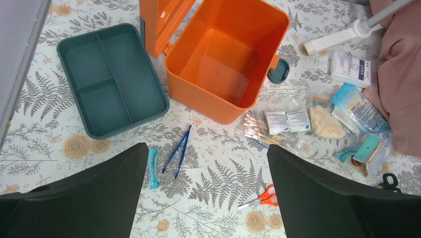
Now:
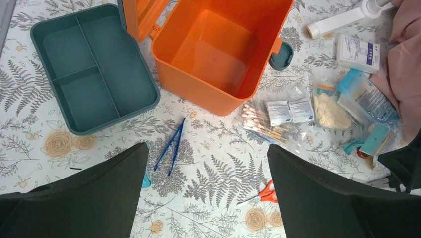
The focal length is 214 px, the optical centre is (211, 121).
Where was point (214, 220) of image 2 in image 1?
[217, 221]
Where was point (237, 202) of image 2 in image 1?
[238, 204]
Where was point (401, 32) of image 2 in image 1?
[389, 50]
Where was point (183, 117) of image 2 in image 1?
[190, 124]
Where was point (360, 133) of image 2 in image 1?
[353, 142]
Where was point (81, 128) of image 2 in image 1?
[97, 133]
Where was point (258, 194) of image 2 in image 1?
[258, 198]
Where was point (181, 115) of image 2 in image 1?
[187, 123]
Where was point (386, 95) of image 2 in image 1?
[377, 107]
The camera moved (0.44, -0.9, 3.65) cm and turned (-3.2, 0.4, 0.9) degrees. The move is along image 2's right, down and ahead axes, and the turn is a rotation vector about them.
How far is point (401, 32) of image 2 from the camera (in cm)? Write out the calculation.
In image 1: (389, 50)
Lens distortion: small
Without the rotation = (389, 50) rotated by (3.2, -0.4, -0.9) degrees = (389, 34)
Shift in x = 389 − 401 = -12 px
Pixels from centre = 389 − 211 = 178 px
Depth = (focal length × move right − pixels from centre × move ahead) ÷ shift = (214 × 0.44 − 178 × 3.65) ÷ (-12) = (94.16 − 649.7) ÷ (-12) = -555.54 ÷ (-12) = 46.3 cm
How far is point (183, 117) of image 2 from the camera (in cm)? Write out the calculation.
In image 1: (190, 124)
Lens distortion: small
Without the rotation = (190, 124) rotated by (3.2, -0.4, -0.9) degrees = (188, 112)
Shift in x = 188 − 183 = 5 px, too small to triangulate
Depth by eye ≈ 39.8 cm
